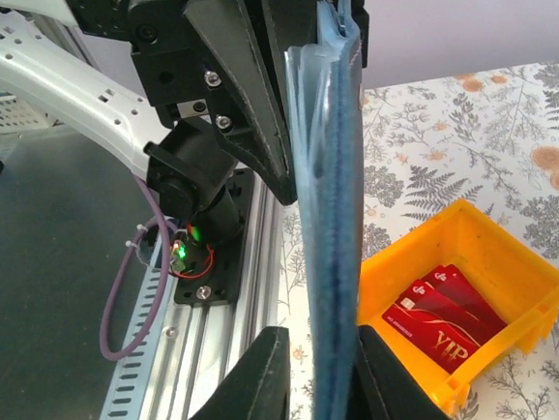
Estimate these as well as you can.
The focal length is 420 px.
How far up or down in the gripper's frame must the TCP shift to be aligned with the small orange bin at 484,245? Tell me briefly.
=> Move the gripper 12.4 centimetres down.
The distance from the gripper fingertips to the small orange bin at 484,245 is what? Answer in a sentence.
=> Distance from the claw tips to the small orange bin at 484,245 is estimated at 31.3 centimetres.
